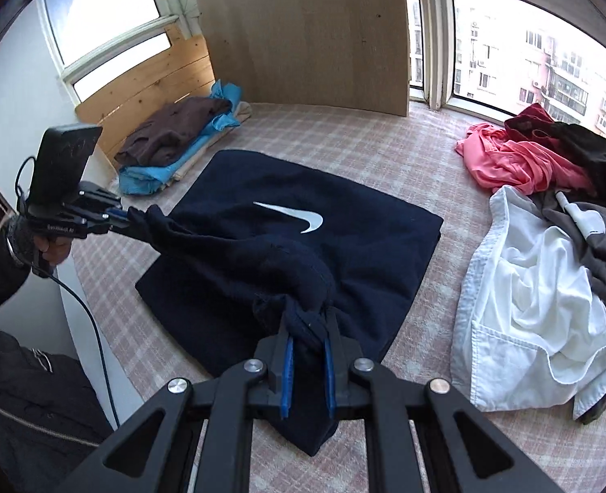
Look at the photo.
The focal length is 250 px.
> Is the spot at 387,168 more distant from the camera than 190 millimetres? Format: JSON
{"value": true}
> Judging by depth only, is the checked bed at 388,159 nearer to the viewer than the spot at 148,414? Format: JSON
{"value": false}
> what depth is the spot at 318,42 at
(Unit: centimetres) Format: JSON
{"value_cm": 38.4}
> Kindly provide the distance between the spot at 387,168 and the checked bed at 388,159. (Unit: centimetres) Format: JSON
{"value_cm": 2.4}
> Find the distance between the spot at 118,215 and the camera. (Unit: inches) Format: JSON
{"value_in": 9.1}
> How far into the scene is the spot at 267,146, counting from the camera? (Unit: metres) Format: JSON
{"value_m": 0.439}
